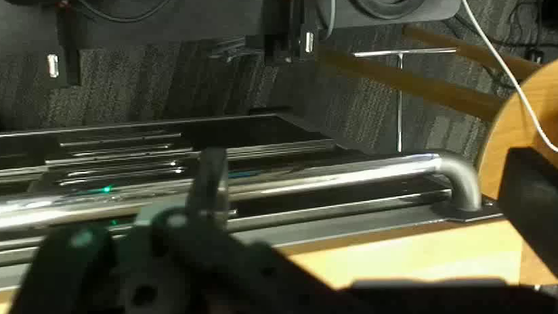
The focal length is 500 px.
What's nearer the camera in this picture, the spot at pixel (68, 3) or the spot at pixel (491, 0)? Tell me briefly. The spot at pixel (68, 3).
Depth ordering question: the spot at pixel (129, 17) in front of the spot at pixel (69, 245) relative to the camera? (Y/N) N
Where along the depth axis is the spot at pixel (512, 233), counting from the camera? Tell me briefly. Depth: 46.6 cm.
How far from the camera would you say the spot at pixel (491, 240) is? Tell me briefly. 45.7 cm or so.
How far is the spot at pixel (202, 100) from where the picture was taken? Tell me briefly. I'd say 110.3 cm.
